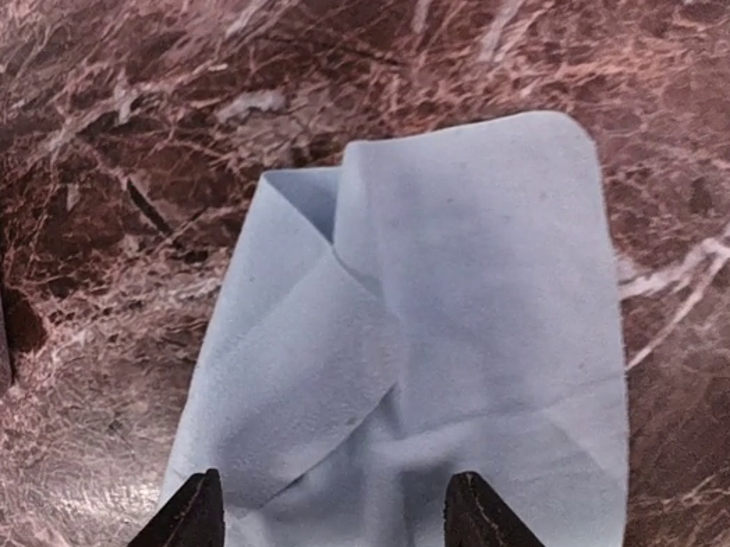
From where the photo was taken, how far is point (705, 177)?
9.4 cm

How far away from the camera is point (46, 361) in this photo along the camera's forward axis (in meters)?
0.101

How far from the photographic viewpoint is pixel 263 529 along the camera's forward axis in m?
0.099

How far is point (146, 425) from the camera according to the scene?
0.101m

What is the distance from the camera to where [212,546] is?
3.29 inches

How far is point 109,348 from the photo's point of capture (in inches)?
3.94

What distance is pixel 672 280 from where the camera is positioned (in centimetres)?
9.6

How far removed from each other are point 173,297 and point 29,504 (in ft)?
0.277

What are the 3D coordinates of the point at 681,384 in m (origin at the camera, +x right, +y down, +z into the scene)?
(0.078, 0.028, 0.098)

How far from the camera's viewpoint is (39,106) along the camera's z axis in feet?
0.315

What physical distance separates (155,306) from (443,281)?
0.062m

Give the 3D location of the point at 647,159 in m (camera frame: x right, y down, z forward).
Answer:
(0.065, -0.025, 0.094)

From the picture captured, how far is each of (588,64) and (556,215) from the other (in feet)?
0.119

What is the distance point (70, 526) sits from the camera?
10.5 centimetres

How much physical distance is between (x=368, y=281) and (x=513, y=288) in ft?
0.098

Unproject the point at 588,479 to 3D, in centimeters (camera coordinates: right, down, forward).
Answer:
(5.3, 4.9, 9.8)

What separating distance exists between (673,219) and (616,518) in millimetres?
75
